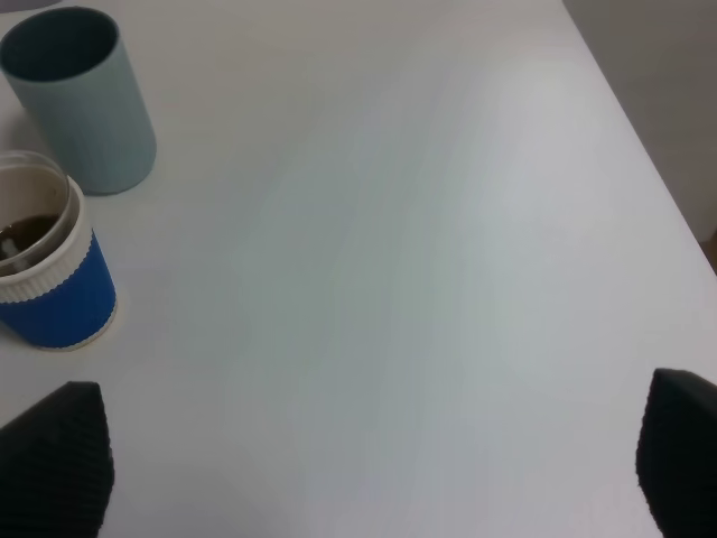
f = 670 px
### Is the blue cup at pixel (45, 270) located right or left of the gripper in the camera view?
left

### To be centred horizontally in the shot, must the teal cup at pixel (78, 101) move to the right or to the left?
right

### Should the gripper move down or up in the image to stay away from the teal cup at pixel (78, 101)?
down

### i'm wondering: would 20 centimeters forward leave the fingertips short of the teal cup at pixel (78, 101)?
yes

### From the teal cup at pixel (78, 101), which vertical direction in the image leads to the blue cup at pixel (45, 270)? Say up or down.
down

### Along the gripper's pointing axis, does a displacement of 42 centimeters bring the fingertips beyond the plane level with the blue cup at pixel (45, 270)?
yes

